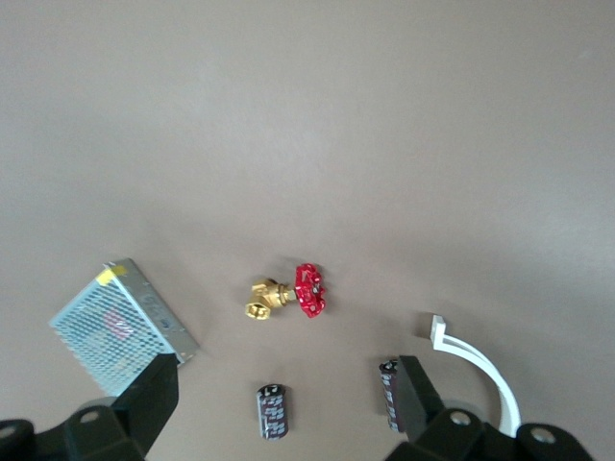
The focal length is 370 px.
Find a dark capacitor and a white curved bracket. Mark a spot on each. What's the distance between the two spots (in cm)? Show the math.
Dark capacitor: at (272, 411), depth ≈ 37.7 cm
White curved bracket: at (479, 361), depth ≈ 33.8 cm
Gap in the image plane ≈ 20.4 cm
Depth gap = 37.7 - 33.8 = 3.9 cm
Straight-line distance = √(gap in the image plane² + depth gap²) = √(20.4² + 3.9²) = 20.8 cm
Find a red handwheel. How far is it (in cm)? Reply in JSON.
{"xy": [309, 290], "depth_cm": 33.9}
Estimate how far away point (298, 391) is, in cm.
39.9
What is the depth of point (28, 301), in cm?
44.3
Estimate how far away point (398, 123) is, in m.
0.352
